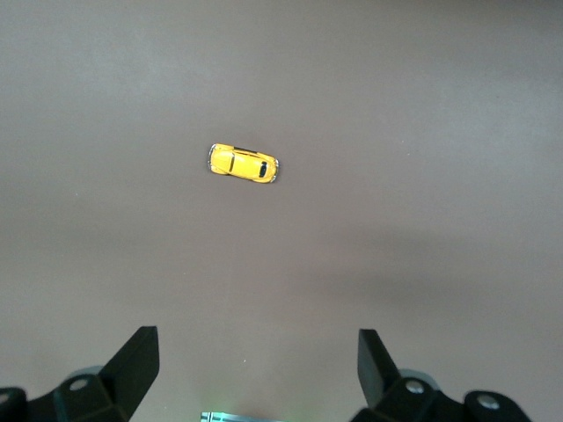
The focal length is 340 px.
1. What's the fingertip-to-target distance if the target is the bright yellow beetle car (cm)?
40 cm
